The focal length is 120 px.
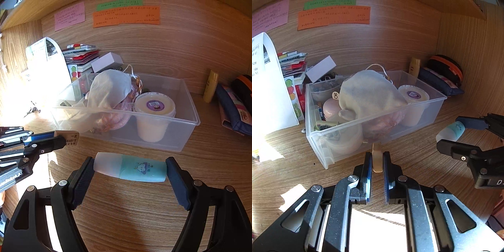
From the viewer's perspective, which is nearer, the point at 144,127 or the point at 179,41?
the point at 144,127

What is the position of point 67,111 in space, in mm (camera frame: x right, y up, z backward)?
(-96, 24, -179)

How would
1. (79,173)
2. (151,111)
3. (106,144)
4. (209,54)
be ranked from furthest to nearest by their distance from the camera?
(209,54) → (106,144) → (151,111) → (79,173)

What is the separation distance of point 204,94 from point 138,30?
0.28 m

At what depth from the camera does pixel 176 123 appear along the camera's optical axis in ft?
0.48

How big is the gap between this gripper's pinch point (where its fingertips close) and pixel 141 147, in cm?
7.7

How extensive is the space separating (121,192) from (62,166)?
110 mm

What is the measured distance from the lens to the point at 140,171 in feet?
0.33

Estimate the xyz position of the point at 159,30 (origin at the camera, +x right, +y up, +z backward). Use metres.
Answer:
(0.091, 0.271, -0.248)

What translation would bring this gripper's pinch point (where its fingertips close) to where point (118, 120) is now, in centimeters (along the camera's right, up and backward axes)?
(-1.5, 4.7, -4.0)

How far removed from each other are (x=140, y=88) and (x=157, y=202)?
18.2 cm

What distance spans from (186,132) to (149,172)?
0.292ft

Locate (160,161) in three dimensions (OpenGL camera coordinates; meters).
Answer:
(0.033, -0.035, -0.109)

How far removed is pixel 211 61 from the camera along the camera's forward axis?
25.2 cm

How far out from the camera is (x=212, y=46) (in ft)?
0.72

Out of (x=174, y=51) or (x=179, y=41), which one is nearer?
(x=179, y=41)

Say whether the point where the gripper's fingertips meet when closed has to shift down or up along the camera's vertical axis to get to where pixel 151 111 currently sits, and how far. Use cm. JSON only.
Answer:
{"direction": "up", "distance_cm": 6.0}

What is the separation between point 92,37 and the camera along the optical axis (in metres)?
0.31

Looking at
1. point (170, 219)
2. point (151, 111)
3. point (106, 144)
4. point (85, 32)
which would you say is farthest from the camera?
point (85, 32)

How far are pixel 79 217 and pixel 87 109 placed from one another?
6.13 inches

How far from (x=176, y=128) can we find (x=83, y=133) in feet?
0.54

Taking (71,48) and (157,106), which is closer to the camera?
(157,106)

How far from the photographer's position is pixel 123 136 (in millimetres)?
195

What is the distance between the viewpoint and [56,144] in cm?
13.7

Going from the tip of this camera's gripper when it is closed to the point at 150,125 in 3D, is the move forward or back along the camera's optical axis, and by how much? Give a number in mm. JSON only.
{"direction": "forward", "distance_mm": 32}

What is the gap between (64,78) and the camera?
288mm

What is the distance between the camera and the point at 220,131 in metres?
0.21
